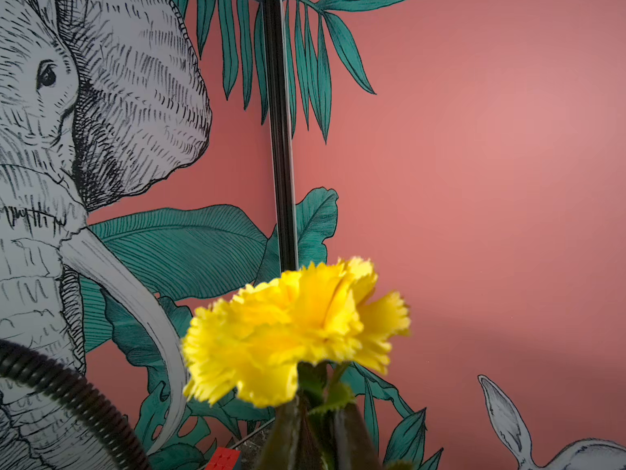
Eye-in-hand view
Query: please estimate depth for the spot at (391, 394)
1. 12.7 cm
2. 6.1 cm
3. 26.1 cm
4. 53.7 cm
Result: 4
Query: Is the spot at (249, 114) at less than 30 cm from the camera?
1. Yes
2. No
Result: 2
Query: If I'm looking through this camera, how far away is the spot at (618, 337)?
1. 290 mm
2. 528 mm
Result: 1
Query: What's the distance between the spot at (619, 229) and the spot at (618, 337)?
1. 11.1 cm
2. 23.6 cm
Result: 1
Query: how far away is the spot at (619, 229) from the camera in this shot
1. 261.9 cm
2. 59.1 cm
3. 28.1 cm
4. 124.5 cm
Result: 3
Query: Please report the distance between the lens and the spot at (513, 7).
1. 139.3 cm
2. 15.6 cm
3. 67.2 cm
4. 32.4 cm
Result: 4
